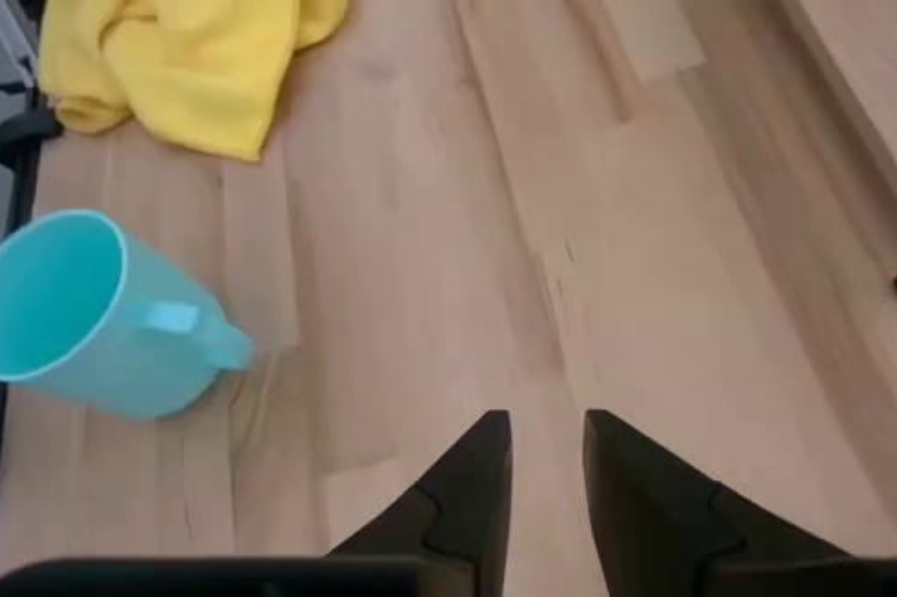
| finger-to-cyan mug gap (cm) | 22.9 |
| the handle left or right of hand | left |
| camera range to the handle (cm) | 25.8 |
